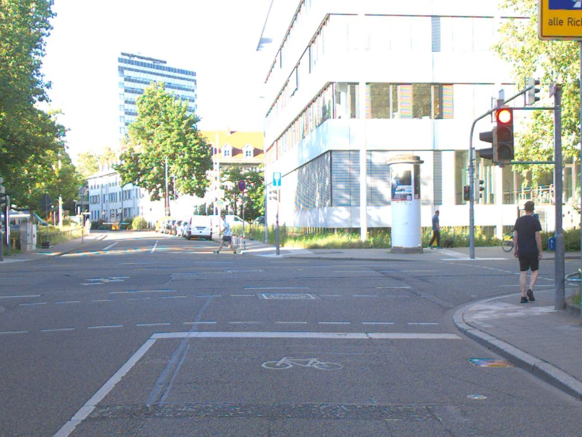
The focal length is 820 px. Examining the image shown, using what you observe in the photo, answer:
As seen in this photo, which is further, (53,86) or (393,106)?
(393,106)

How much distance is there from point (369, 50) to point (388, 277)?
28.1 metres

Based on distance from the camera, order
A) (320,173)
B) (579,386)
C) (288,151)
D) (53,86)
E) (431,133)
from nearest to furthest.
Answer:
(579,386) < (53,86) < (431,133) < (320,173) < (288,151)

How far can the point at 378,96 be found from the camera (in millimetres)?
52274

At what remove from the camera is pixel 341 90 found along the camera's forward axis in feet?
158

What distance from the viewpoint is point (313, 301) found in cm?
1558

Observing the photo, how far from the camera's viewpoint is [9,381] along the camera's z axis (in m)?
8.43

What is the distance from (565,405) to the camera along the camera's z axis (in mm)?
7169

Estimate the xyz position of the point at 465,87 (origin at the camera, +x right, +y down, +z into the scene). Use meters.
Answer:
(10.29, -7.39, 48.01)

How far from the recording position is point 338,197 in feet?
155

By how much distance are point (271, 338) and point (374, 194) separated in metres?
36.8

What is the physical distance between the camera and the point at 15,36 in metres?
33.3

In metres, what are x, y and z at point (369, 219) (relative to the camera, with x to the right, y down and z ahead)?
(4.54, 0.03, 47.17)

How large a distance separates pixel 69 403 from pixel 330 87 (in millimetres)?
41209

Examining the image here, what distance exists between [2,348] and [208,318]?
337 cm

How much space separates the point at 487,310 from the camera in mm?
14059

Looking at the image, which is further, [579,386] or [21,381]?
[21,381]

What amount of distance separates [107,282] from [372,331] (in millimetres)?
11026

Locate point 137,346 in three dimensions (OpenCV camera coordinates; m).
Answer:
(-1.94, 1.54, 10.33)

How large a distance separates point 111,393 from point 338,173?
4009 cm

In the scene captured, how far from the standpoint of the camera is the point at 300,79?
62.0 metres

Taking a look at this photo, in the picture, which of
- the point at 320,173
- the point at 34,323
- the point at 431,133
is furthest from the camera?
the point at 320,173

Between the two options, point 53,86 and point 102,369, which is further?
point 53,86
